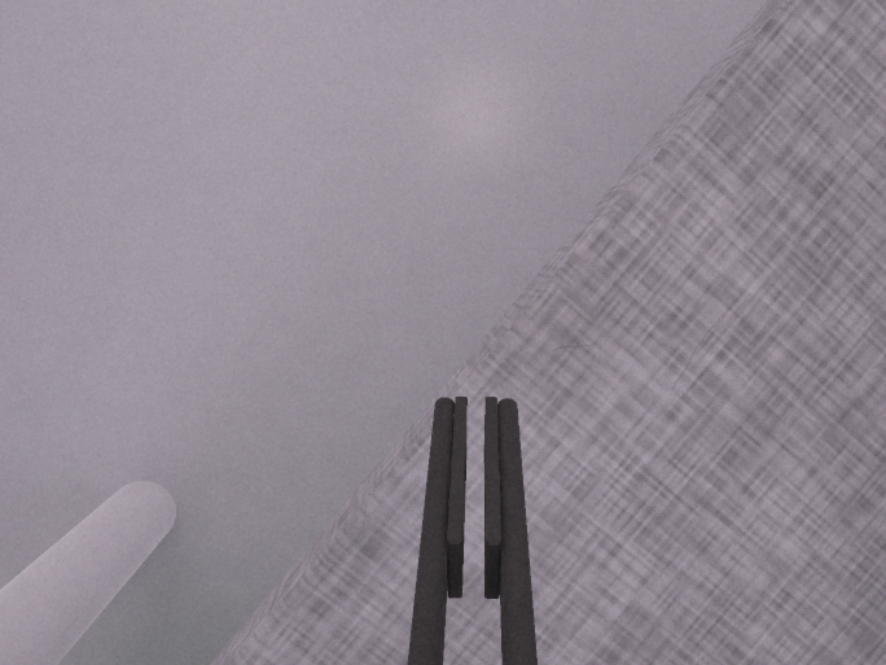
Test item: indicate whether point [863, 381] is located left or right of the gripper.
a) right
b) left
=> a)
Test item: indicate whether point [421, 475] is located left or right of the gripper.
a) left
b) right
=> a)
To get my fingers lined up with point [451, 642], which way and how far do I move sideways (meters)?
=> 0.008 metres to the left
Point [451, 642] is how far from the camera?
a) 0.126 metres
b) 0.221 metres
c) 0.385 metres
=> b)
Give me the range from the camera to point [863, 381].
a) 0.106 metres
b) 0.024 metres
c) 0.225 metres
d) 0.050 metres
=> c)
